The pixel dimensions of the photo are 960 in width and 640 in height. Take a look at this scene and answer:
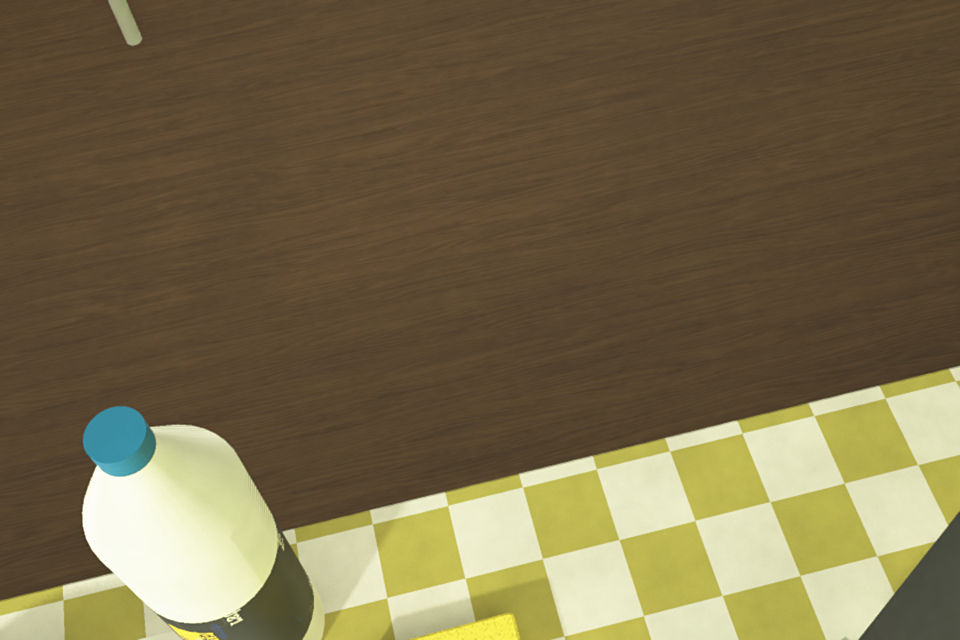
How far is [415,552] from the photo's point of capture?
0.810 m

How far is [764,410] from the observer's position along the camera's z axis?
1518 mm

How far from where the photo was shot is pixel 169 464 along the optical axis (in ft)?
1.792

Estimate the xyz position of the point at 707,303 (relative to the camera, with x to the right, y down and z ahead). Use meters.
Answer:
(0.333, -0.024, 1.615)

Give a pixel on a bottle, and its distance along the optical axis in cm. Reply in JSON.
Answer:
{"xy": [193, 533], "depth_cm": 56.1}

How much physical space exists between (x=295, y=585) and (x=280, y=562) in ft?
0.145

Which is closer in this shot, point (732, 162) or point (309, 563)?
point (309, 563)

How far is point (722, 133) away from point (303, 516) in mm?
898

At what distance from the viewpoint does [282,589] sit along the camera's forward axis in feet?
2.209

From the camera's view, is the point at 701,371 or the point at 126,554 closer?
the point at 126,554

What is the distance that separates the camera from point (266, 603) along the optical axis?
25.93 inches

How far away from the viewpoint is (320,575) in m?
0.805

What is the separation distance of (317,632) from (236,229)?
1.072 m

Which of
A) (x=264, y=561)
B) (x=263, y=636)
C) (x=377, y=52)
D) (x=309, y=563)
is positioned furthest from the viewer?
(x=377, y=52)

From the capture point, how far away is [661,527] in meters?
0.809

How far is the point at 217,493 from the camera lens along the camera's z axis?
0.570 meters

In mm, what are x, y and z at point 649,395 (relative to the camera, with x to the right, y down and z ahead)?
(237, 105, 1541)

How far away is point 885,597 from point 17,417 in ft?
4.099
